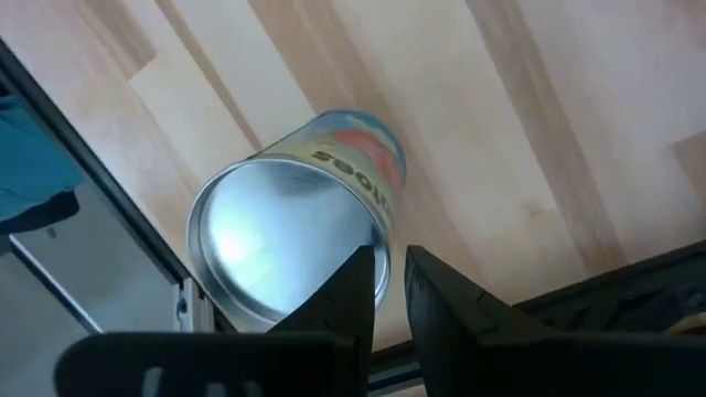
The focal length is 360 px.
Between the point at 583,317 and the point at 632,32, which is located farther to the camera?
the point at 583,317

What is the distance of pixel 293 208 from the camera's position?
119mm

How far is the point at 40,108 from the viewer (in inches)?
9.09

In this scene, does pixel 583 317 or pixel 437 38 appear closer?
pixel 437 38

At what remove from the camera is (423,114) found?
0.612ft

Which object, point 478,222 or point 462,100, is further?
point 478,222

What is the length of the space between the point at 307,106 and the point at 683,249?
218 millimetres

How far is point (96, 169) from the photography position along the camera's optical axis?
0.24m

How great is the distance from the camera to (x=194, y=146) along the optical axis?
8.72 inches

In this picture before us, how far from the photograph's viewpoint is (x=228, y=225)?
0.12 meters

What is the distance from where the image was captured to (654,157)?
0.17 metres

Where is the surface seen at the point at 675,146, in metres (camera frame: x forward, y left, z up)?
(0.170, -0.153, 0.026)

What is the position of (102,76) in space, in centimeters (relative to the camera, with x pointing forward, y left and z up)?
(21.3, 15.4, 7.5)

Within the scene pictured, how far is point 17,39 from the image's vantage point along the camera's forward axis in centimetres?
21.3

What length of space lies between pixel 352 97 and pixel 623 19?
0.13 meters

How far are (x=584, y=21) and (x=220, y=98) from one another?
18.7 cm

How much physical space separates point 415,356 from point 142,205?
22.3 centimetres
